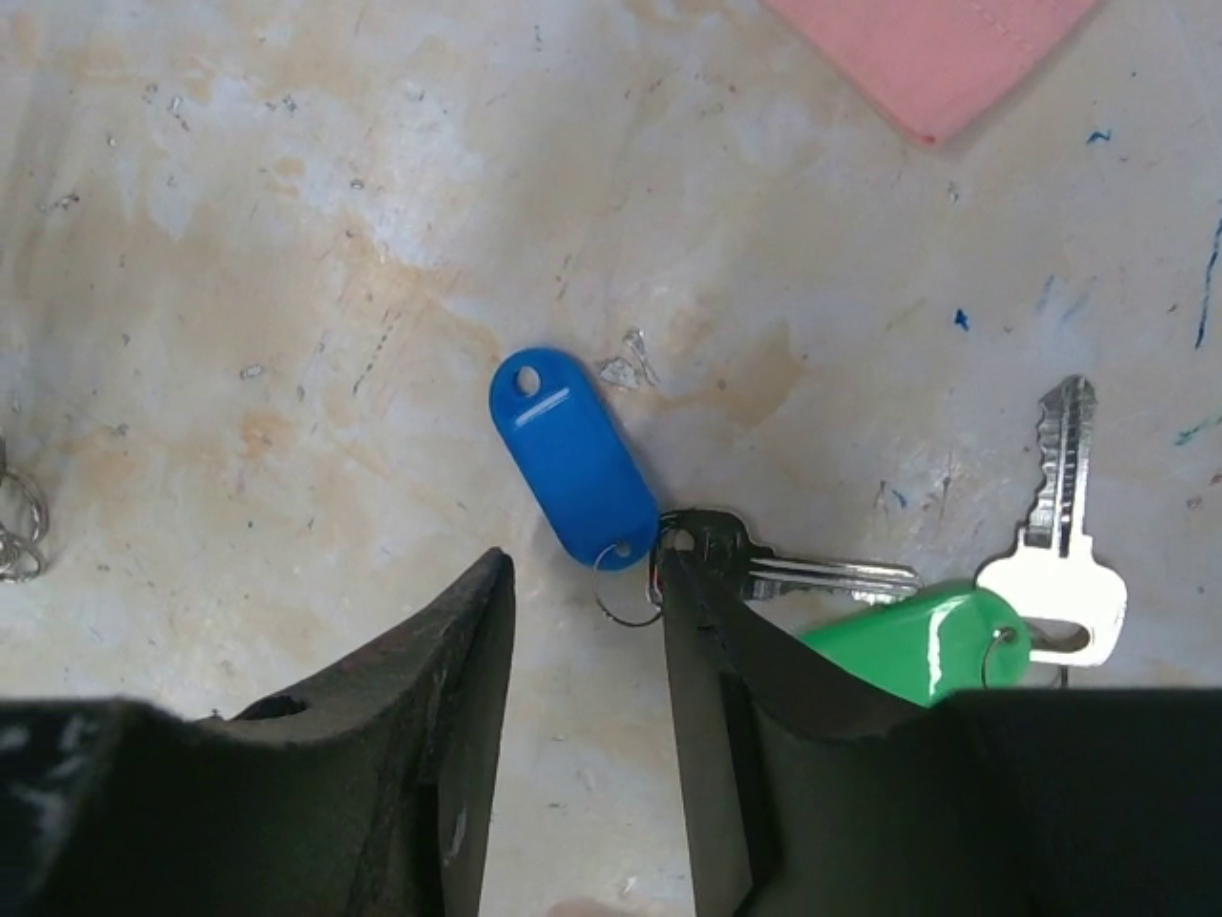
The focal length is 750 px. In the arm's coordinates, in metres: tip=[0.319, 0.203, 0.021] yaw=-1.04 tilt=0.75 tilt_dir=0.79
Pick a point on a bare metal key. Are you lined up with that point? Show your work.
Bare metal key: pixel (1054, 581)
Spot straight below the gripper: (598, 558)
Error right in the image ~ 0.086 m
Error up in the image ~ 0.000 m
Image right, in the arm's axes = (cos(yaw), sin(yaw)) = (cos(-1.04), sin(-1.04)) = (0.506, -0.862)
Image up, in the arm's axes = (-sin(yaw), cos(yaw)) = (0.862, 0.506)
Move = error right * image right + error up * image up = 0.086 * (0.506, -0.862) + 0.000 * (0.862, 0.506) = (0.044, -0.074) m
Goal = tip + move = (0.319, 0.203) + (0.044, -0.074) = (0.363, 0.129) m
Distance to move = sqrt(0.044**2 + (-0.074)**2) = 0.086 m
Lined up (within 0.02 m)? 0.086 >= 0.02, so no
